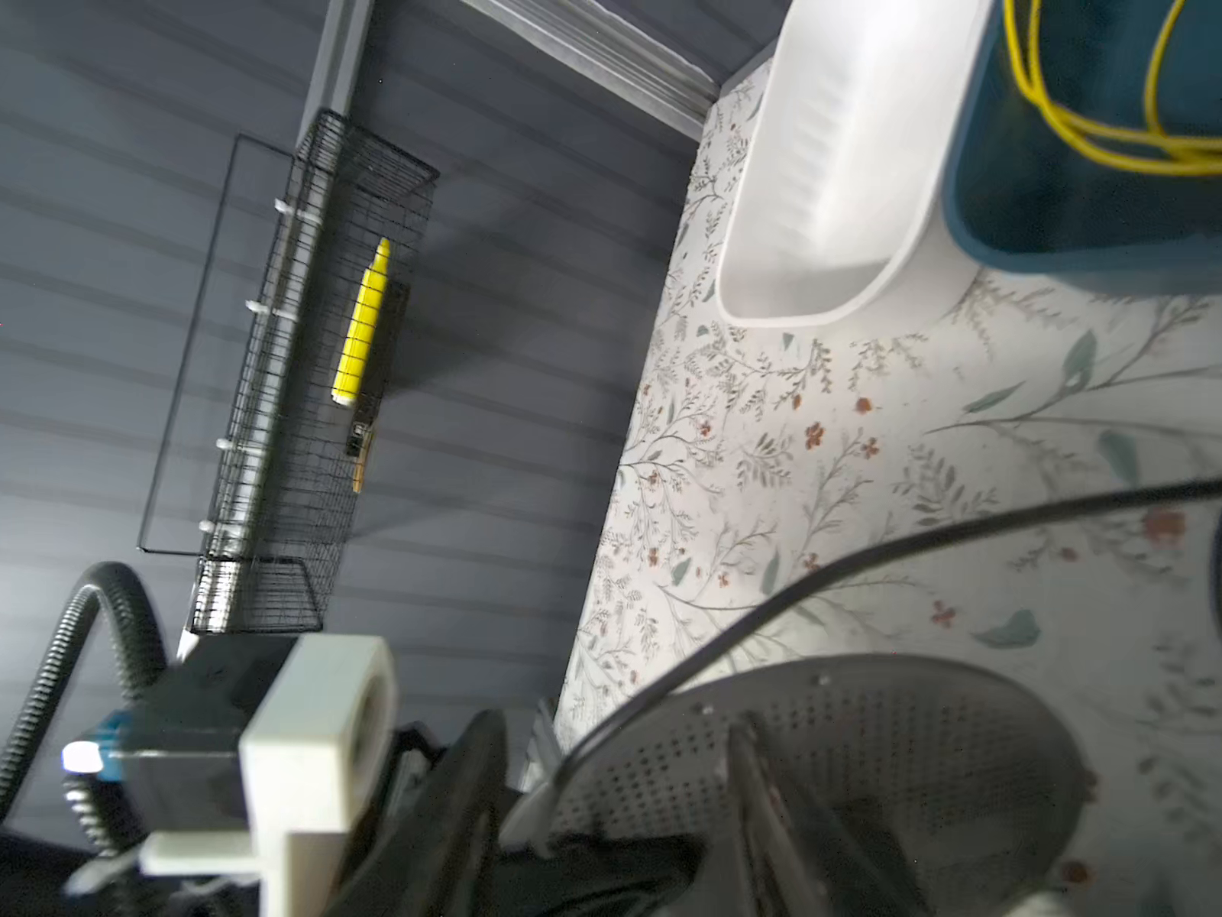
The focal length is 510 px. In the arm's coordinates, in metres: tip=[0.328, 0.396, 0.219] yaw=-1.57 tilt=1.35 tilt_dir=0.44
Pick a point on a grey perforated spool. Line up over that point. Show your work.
Grey perforated spool: pixel (923, 743)
Where the gripper would land: (1000, 767)
Gap right in the image ≈ -0.005 m
Gap up in the image ≈ 0.005 m
Image right, in the arm's axes = (cos(yaw), sin(yaw)) = (cos(-1.57), sin(-1.57)) = (0.001, -1.000)
Image up, in the arm's axes = (-sin(yaw), cos(yaw)) = (1.000, 0.001)
Move = gap right · image right + gap up · image up = -0.005 · (0.001, -1.000) + 0.005 · (1.000, 0.001) = (0.005, 0.005) m
Target = tip + move = (0.328, 0.396) + (0.005, 0.005) = (0.333, 0.401) m
Length of the move = √(0.005² + 0.005²) = 0.007 m
Lined up already (within 0.02 m)? 0.007 < 0.02, so yes
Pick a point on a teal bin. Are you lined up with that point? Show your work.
Teal bin: pixel (1091, 212)
Where the gripper would land: (1000, 767)
Gap right in the image ≈ 0.081 m
Gap up in the image ≈ 0.186 m
Image right, in the arm's axes = (cos(yaw), sin(yaw)) = (cos(-1.57), sin(-1.57)) = (0.001, -1.000)
Image up, in the arm's axes = (-sin(yaw), cos(yaw)) = (1.000, 0.001)
Move = gap right · image right + gap up · image up = 0.081 · (0.001, -1.000) + 0.186 · (1.000, 0.001) = (0.186, -0.081) m
Target = tip + move = (0.328, 0.396) + (0.186, -0.081) = (0.514, 0.315) m
Length of the move = √(0.186² + (-0.081)²) = 0.203 m
Lined up (within 0.02 m)? 0.203 ≥ 0.02, so no
